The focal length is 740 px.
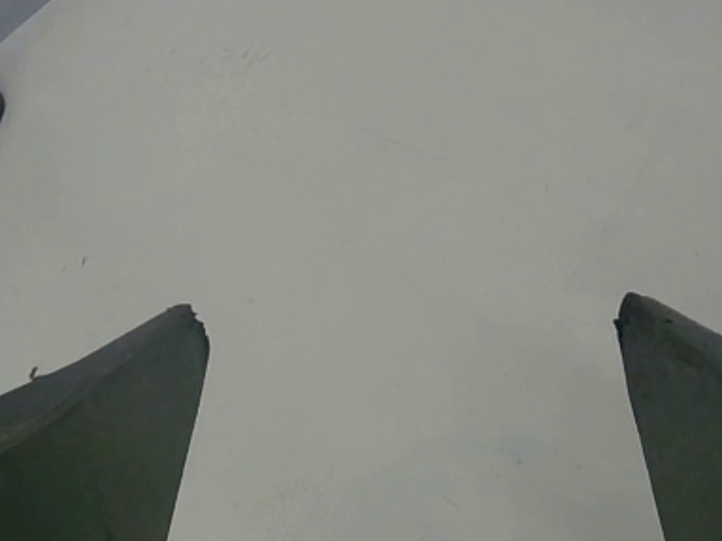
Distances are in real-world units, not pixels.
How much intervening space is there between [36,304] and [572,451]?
0.35 metres

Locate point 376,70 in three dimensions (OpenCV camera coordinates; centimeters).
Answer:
(1.1, -14.5, 52.9)

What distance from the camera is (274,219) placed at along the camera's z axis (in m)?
0.48

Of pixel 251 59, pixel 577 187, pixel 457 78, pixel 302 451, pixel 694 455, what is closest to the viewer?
pixel 694 455

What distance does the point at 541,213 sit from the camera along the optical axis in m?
0.42

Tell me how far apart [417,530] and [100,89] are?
0.45 metres

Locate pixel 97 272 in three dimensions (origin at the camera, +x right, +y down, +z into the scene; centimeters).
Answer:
(-17.2, 0.1, 49.5)

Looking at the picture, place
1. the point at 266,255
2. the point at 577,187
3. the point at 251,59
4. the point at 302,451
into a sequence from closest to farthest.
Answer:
the point at 302,451 → the point at 577,187 → the point at 266,255 → the point at 251,59

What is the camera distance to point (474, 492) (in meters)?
0.34

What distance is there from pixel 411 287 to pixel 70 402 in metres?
0.32

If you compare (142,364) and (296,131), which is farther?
(296,131)

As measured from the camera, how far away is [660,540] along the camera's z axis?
0.31m

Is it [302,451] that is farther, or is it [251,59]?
[251,59]

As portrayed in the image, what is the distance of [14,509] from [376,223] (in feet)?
1.22

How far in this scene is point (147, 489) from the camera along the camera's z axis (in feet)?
0.40

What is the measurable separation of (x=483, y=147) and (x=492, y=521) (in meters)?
0.23

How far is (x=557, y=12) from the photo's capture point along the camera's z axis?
51.0cm

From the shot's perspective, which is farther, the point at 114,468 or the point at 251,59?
the point at 251,59

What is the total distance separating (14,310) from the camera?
0.50 metres

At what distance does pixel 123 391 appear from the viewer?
113mm

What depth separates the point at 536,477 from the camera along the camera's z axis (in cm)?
34.0

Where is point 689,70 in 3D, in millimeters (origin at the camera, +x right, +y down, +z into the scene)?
(208, -127, 446)

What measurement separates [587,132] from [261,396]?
0.816ft
